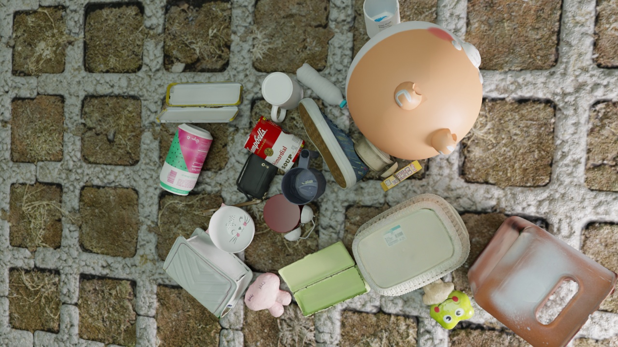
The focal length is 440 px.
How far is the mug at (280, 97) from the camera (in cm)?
103.1
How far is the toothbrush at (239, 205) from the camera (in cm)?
111.1
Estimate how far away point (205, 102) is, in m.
1.079
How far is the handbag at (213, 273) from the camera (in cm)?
109.3
